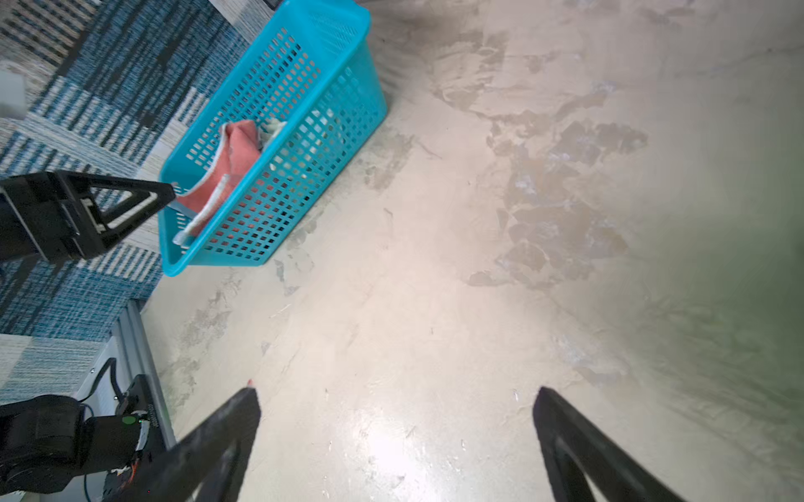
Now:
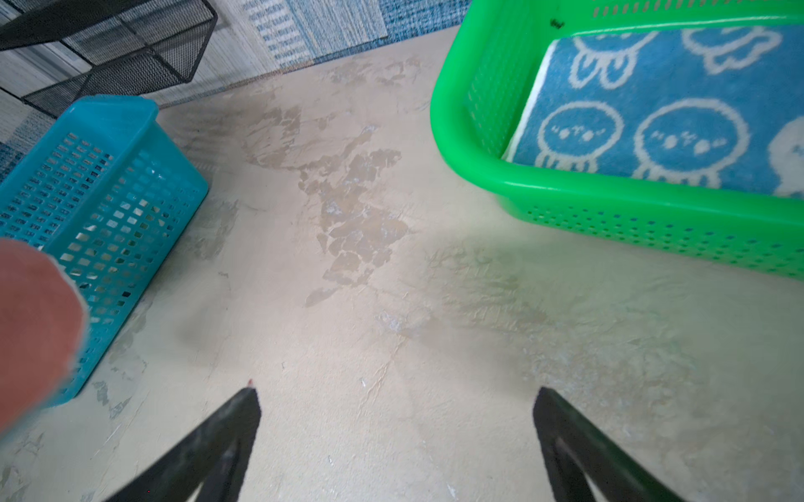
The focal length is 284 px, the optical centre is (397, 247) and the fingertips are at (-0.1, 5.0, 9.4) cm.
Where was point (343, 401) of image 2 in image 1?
[489, 400]
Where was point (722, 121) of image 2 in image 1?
out of view
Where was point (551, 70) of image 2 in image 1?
out of view
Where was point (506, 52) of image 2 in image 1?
out of view
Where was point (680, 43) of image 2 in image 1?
out of view
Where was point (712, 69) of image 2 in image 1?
out of view
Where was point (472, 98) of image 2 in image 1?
out of view
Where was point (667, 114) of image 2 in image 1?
out of view
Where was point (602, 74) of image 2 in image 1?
out of view
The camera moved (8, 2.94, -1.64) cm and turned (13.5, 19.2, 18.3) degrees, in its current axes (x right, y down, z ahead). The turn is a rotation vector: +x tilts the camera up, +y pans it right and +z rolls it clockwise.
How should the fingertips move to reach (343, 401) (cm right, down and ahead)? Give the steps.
In image 1: (489, 400)
Lens distortion: small
With the camera's turn undone = (489, 400) rotated by (-13.5, -19.2, -18.3) degrees = (455, 455)
Disparity in x = 455 − 343 = 112 px
Pixels from centre = 455 − 397 = 58 px
Depth = (focal length × move right − pixels from centre × move ahead) ÷ disparity = (284 × 8 − 58 × (-1.64)) ÷ 112 = (2272 − (-95.12)) ÷ 112 = 2367.12 ÷ 112 = 21.1 cm
Right of the camera ≈ -4.0 cm
Down from the camera ≈ 10.7 cm
From the fingertips = (right, down, depth) − fingertips = (-4.0, 10.7, 21.1) − (-0.1, 5.0, 9.4) = (-3.9, 5.7, 11.7) cm
Would the fingertips close on that exact spot? no
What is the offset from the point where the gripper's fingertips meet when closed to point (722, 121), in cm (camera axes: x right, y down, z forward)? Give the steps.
In image 1: out of view, so can't triangulate
Estimated depth ≈ 16.3 cm
Right of the camera ≈ 18.8 cm
Down from the camera ≈ -6.8 cm
From the fingertips = (right, down, depth) − fingertips = (18.8, -6.8, 16.3) − (-0.1, 5.0, 9.4) = (18.9, -11.8, 6.9) cm
Would the fingertips close on that exact spot? no
